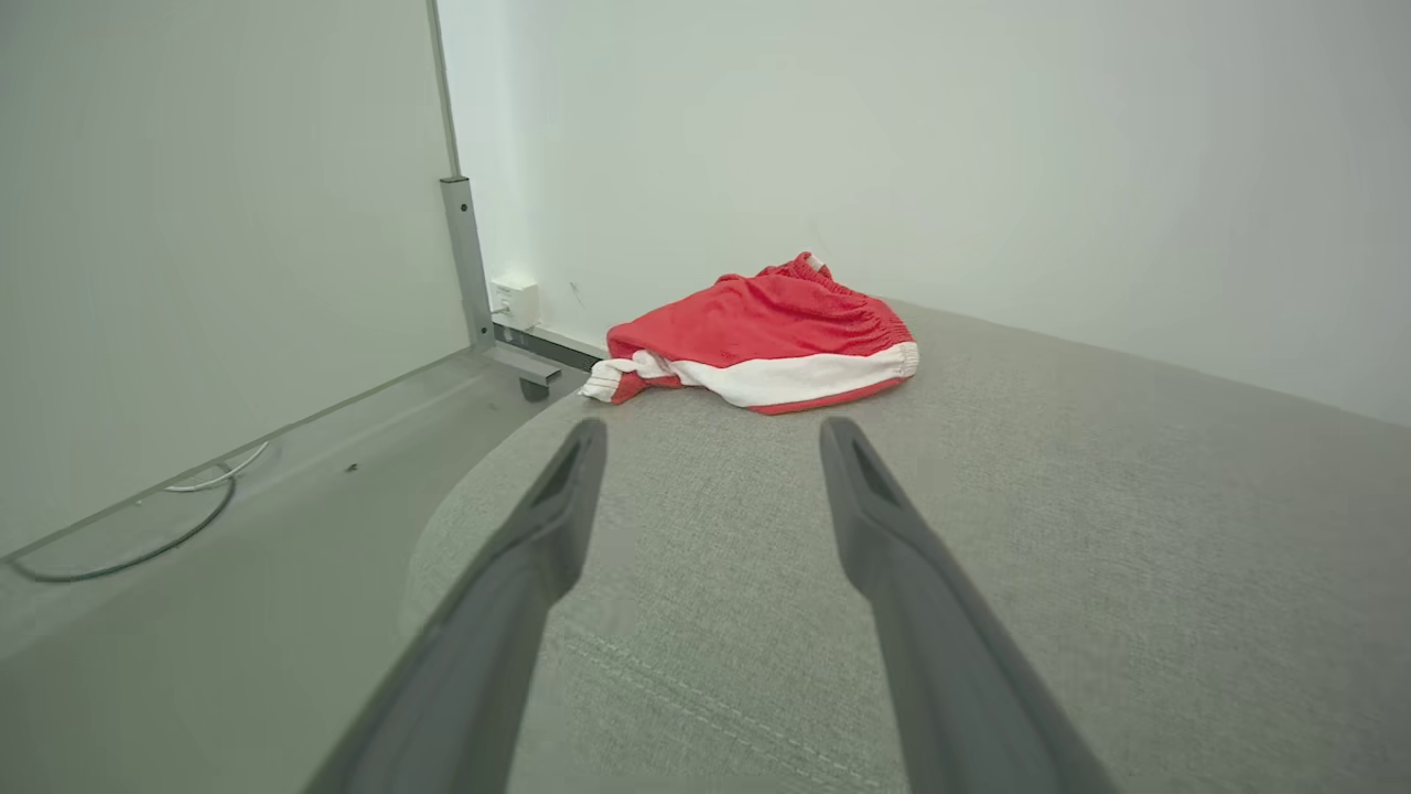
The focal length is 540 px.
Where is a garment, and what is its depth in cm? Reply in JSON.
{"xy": [761, 332], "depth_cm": 38.8}
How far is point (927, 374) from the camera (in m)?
0.398
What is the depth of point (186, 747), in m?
0.463
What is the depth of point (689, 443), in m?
0.337
